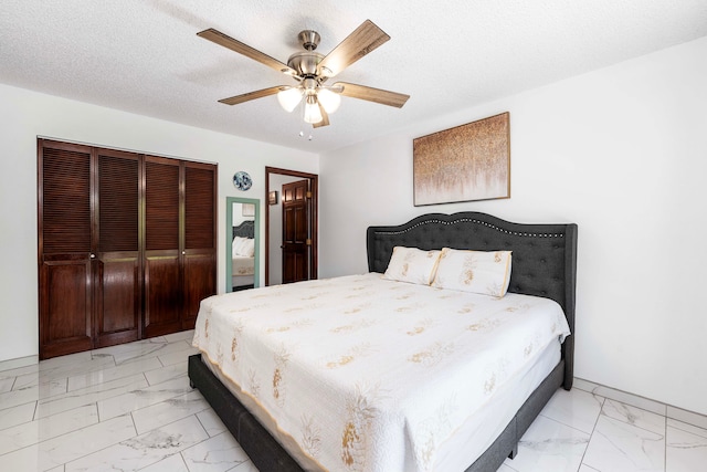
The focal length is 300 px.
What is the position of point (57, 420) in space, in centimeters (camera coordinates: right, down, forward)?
(-194, 121, 198)

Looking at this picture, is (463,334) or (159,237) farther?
(159,237)

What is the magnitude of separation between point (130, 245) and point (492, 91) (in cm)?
401

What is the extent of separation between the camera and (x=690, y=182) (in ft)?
6.50

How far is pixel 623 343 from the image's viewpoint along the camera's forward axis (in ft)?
7.34

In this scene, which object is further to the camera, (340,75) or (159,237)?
(159,237)

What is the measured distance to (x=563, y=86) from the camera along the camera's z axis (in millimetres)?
2496

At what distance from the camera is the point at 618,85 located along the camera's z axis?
225cm

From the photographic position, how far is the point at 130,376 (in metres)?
2.59

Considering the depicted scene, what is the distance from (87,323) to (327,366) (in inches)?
128

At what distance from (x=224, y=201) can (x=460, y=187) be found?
2.93 m

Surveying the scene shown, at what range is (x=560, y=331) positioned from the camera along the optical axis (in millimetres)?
2205

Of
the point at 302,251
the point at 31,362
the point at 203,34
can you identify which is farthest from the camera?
the point at 302,251

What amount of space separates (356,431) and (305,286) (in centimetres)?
186

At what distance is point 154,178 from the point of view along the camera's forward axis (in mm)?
3480

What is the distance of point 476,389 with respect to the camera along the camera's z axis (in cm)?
126

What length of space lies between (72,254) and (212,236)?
1.34 meters

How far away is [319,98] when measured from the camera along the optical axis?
2.02m

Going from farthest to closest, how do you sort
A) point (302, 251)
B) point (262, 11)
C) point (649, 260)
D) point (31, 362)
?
point (302, 251) → point (31, 362) → point (649, 260) → point (262, 11)

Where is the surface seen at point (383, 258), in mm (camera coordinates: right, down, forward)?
(382, 278, 3805)

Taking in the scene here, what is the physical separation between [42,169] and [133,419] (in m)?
2.50

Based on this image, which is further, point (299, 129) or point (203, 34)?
point (299, 129)

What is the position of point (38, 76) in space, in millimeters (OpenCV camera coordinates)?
(-2603, -1313, 2496)
